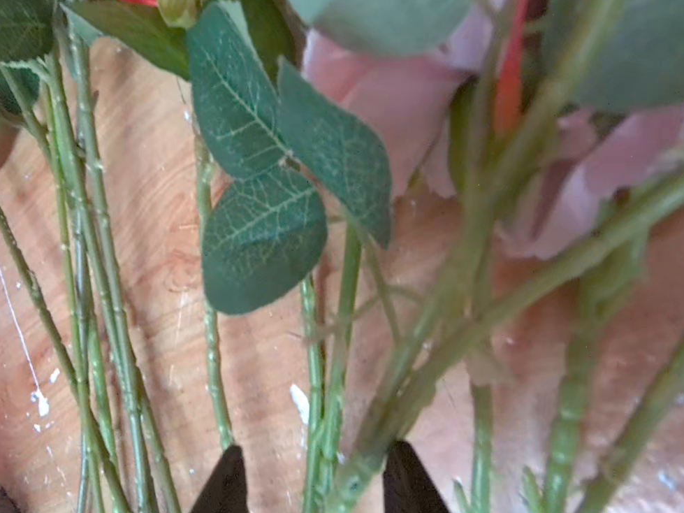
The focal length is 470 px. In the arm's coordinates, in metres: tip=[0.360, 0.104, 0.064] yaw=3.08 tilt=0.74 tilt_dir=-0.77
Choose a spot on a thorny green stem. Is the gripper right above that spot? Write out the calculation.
Thorny green stem: pixel (210, 329)
Where the gripper would land: (335, 447)
Error right in the picture ≈ -0.077 m
Error up in the picture ≈ 0.003 m
Picture right, in the arm's axes = (cos(yaw), sin(yaw)) = (cos(3.08), sin(3.08)) = (-0.998, 0.062)
Picture up, in the arm's axes = (-sin(yaw), cos(yaw)) = (-0.062, -0.998)
Move = error right × picture right + error up × picture up = -0.077 × (-0.998, 0.062) + 0.003 × (-0.062, -0.998) = (0.077, -0.008) m
Goal = tip + move = (0.360, 0.104) + (0.077, -0.008) = (0.437, 0.096) m
Length of the move = √(0.077² + (-0.008)²) = 0.077 m
Lined up (within 0.02 m)? 0.077 ≥ 0.02, so no
